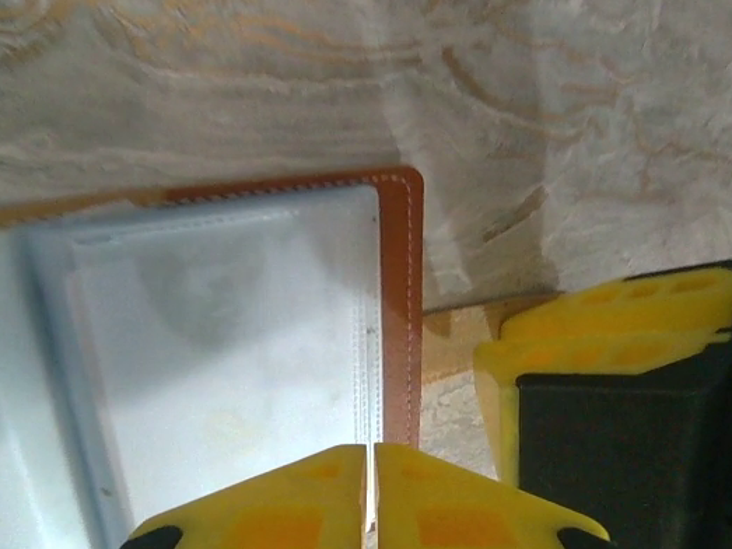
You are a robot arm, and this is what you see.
How distant is the spot at pixel [531, 415] from the spot at pixel [391, 464] (m)? No need to be exact. 0.04 metres
Give the depth of the spot at pixel [531, 415] relative to the camera. I need it in m. No need to be exact. 0.11 metres
Tell me: the spot at pixel [617, 535] or the spot at pixel [249, 485], which is nearer the camera? the spot at pixel [249, 485]
